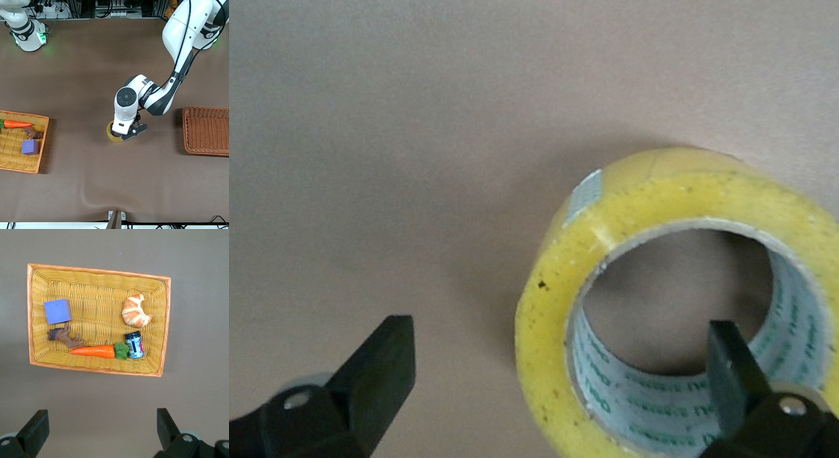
In the robot's wrist image, does the tool tip move up or down to aim at the roll at x=563, y=268? up
